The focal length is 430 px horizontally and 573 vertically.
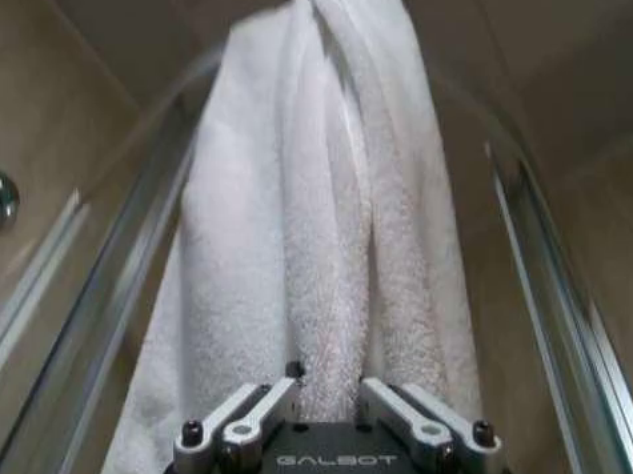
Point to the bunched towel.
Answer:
[323, 227]

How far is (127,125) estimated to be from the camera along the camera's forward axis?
1.20 meters

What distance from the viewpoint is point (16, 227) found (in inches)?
34.83

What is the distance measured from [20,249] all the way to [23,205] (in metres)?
0.08

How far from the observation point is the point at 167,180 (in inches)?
26.06

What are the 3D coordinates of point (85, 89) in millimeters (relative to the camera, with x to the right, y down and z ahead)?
(-614, -295, 1134)

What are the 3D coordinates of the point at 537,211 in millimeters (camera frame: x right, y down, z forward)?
(378, -34, 755)

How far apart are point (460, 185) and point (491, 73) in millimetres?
243

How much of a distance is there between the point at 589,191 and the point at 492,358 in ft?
1.38

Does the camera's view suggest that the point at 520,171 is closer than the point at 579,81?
Yes

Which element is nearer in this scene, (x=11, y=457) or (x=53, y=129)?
(x=11, y=457)

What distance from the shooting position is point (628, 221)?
3.424 feet

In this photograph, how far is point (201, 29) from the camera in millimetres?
1107

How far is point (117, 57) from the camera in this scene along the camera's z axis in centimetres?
117.1

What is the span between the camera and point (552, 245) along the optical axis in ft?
2.27

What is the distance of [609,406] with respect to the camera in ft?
1.67

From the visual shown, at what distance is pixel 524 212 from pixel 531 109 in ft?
1.58

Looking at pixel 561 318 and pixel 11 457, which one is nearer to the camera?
pixel 11 457
